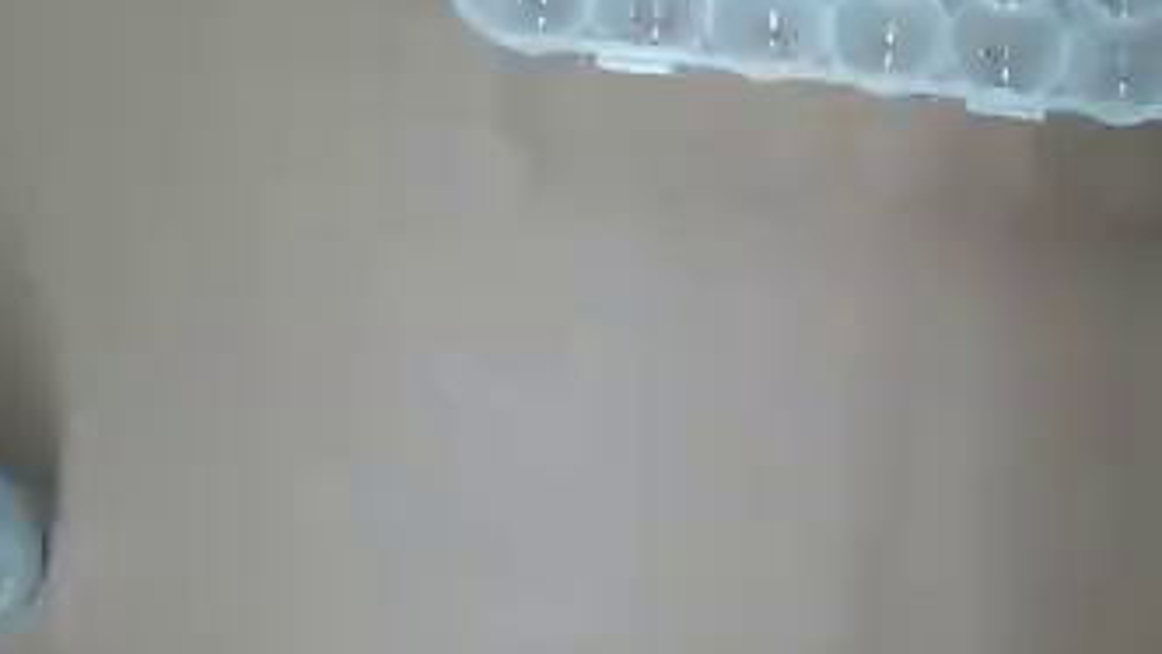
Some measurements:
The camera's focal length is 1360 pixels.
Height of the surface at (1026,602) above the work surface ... 0 inches.
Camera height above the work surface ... 24 inches.
